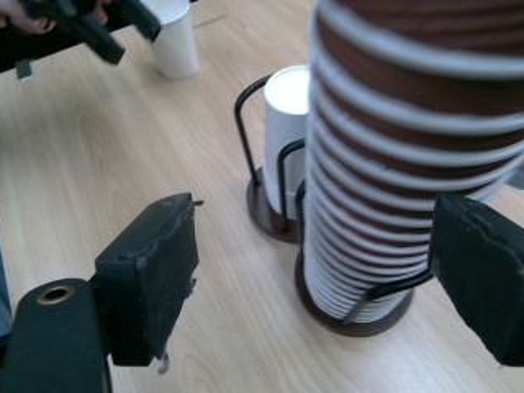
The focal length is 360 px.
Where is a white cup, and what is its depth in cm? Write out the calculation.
Location: (176, 53)
Edges: (154, 41), (193, 35)
Size in pixels = sqrt((193 - 154)**2 + (41 - 35)**2) = 39 px
Real size ~ 5.0 cm
Distance = focal length * real size / size in pixels = 360 * 5.0 / 39 = 46.2 cm
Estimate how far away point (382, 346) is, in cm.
29.6
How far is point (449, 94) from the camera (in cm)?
10.6
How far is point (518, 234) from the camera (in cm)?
7.5
